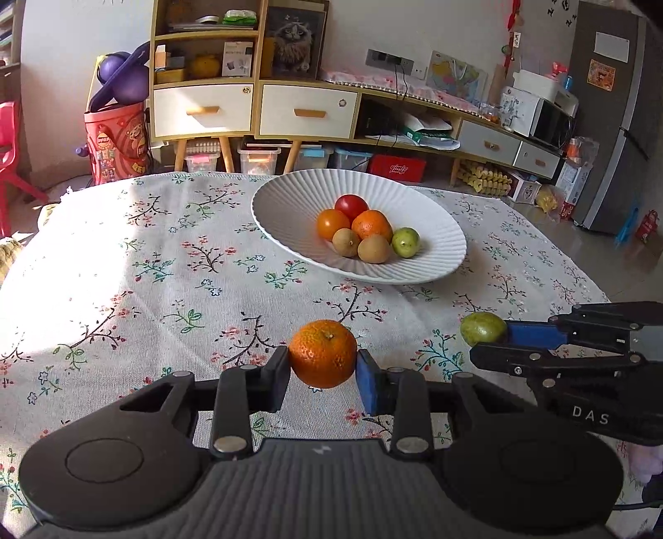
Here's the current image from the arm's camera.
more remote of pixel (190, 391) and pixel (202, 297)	Pixel (202, 297).
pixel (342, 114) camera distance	104 centimeters.
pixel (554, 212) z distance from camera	150 centimeters.
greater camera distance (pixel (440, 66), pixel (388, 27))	Pixel (440, 66).
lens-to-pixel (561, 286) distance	33 centimeters.
